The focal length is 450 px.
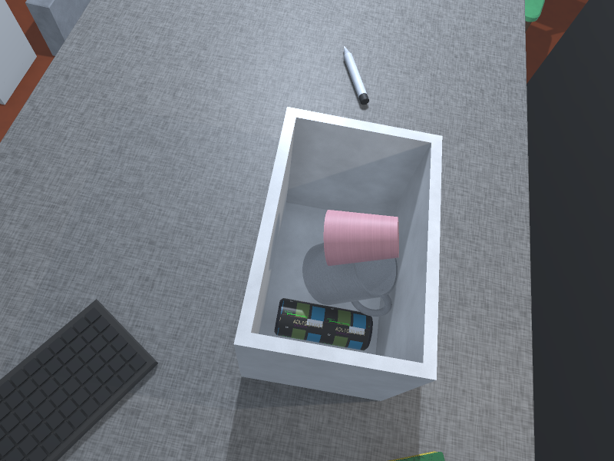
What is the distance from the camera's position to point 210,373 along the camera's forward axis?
24.75 inches

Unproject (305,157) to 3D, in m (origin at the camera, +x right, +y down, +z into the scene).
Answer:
(-0.002, -0.102, 0.634)

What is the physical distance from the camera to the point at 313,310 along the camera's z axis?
2.058 ft

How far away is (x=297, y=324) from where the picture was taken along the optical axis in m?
0.62

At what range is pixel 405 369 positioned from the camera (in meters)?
0.44

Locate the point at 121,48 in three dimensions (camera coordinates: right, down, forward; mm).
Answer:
(-358, -350, 869)

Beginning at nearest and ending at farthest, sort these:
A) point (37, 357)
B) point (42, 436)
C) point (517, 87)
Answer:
point (42, 436) < point (37, 357) < point (517, 87)

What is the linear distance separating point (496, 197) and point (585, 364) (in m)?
0.45

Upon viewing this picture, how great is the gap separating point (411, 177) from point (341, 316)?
21.8 centimetres

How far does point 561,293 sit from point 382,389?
76.4 cm

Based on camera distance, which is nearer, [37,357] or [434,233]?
[434,233]

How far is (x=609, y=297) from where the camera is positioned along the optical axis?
92.4cm

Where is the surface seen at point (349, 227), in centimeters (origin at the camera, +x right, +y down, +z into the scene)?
(4.8, -0.4, 50.3)

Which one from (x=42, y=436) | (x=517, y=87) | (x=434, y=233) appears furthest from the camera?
(x=517, y=87)

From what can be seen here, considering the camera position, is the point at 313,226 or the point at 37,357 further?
the point at 313,226

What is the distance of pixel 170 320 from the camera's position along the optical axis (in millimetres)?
655

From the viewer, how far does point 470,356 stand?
676mm

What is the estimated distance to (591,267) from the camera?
1.00m

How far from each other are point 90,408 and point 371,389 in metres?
0.36

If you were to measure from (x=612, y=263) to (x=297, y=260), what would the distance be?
0.69 m

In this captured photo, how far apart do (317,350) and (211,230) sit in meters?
0.35

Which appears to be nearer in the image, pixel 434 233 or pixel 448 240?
pixel 434 233

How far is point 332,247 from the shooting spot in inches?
19.83
